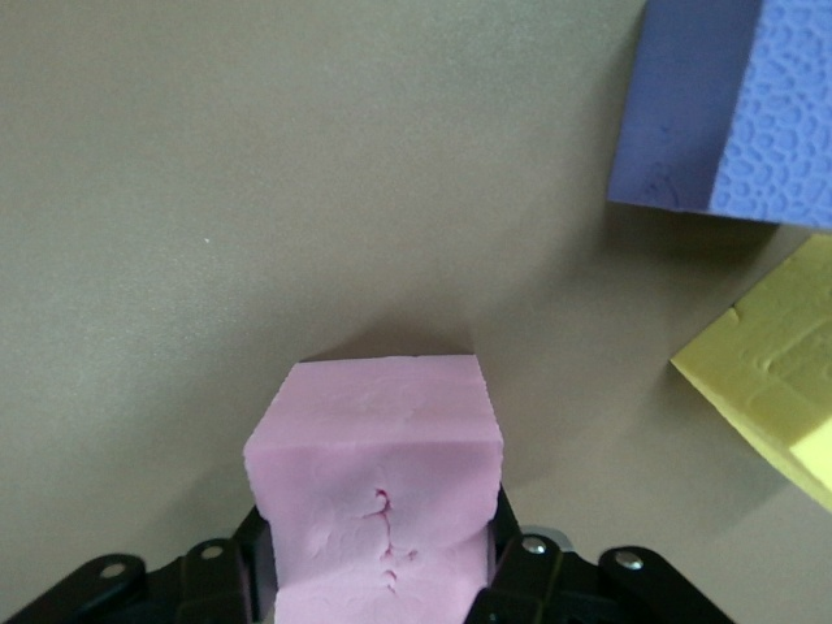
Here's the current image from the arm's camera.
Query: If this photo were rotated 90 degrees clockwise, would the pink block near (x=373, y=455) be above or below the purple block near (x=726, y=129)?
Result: above
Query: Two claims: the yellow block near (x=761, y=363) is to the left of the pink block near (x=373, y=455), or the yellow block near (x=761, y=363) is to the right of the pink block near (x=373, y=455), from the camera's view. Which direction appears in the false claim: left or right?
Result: left
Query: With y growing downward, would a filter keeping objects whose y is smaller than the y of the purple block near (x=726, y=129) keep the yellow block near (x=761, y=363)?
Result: no
